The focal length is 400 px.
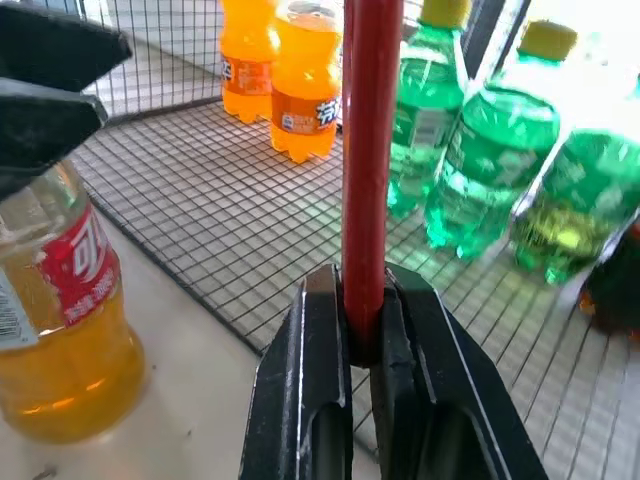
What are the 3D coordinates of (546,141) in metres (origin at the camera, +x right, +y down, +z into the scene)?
(0.140, -0.059, 0.236)

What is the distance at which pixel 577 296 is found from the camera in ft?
0.930

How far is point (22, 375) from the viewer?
14.4cm

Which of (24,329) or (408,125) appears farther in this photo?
(408,125)

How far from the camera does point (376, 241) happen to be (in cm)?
6.7

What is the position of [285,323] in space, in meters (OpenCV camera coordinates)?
(-0.005, 0.015, 0.073)

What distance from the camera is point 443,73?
10.17 inches

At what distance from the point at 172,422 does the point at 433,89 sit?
248 mm

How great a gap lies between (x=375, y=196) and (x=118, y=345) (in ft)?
0.515

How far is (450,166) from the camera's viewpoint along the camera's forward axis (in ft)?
0.888

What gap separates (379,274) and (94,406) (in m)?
0.164

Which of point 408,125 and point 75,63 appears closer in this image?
point 75,63

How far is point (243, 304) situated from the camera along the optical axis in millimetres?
240

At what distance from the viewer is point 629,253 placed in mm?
245

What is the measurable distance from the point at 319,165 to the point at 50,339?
0.946 feet

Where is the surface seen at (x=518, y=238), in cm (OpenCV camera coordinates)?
(15.5, -0.1, 29.8)

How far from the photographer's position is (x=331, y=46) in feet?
1.039

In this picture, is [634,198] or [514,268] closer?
[634,198]

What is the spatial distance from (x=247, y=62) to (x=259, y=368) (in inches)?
15.08

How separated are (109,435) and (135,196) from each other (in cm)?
17.9

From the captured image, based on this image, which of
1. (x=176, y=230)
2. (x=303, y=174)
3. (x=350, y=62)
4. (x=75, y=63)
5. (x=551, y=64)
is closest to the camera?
(x=350, y=62)

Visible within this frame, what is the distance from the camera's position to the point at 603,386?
0.745ft

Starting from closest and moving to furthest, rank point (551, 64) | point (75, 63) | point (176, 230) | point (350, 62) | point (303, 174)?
point (350, 62), point (75, 63), point (551, 64), point (176, 230), point (303, 174)
